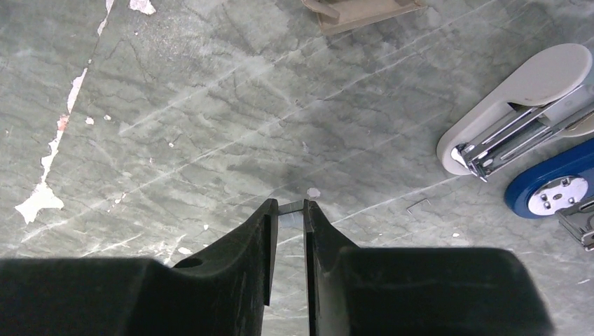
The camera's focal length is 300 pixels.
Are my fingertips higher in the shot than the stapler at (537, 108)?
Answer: No.
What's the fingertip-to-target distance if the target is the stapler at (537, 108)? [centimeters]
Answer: 11.1 cm.
